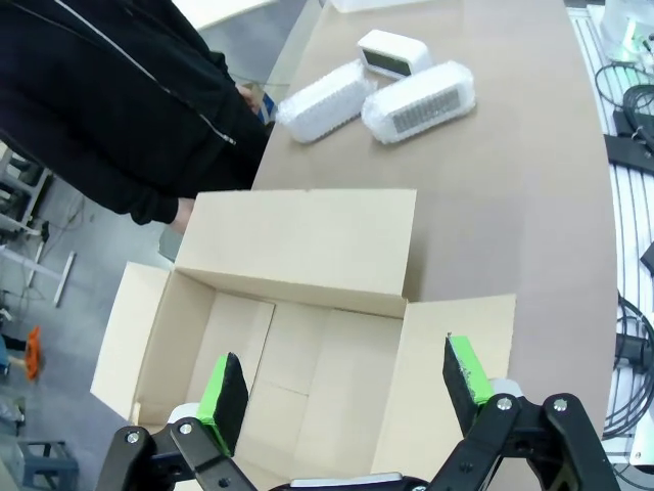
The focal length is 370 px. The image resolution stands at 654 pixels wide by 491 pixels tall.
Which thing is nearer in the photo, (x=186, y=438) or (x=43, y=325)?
(x=186, y=438)

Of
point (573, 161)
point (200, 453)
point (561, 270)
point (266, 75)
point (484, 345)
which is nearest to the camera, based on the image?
point (200, 453)

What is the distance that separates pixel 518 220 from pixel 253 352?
0.42 metres

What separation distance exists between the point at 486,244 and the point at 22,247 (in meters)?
5.06

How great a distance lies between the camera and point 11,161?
3.23m

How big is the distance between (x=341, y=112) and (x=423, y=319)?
407 mm

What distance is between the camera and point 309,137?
0.63 metres

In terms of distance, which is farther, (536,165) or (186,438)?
(536,165)

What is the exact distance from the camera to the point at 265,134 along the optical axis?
38.27 inches

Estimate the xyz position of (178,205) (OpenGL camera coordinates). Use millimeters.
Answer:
(-348, 105, -820)

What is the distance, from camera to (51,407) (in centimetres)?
218.1

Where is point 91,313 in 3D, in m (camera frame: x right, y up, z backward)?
(-1.736, -0.472, -2.326)

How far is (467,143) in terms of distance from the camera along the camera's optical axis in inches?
20.29

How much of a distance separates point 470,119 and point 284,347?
0.45m

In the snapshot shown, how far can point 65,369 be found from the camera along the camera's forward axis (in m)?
2.24

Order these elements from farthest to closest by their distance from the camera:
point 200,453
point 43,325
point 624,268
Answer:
point 43,325, point 624,268, point 200,453

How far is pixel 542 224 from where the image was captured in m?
0.43

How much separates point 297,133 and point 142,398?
49.8cm

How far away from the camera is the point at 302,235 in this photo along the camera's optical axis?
43.9 cm

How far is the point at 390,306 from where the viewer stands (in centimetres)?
41.2

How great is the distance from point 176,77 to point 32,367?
316.8 centimetres

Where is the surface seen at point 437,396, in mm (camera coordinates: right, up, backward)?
(98, -129, -297)

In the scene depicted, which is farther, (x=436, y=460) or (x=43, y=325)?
(x=43, y=325)
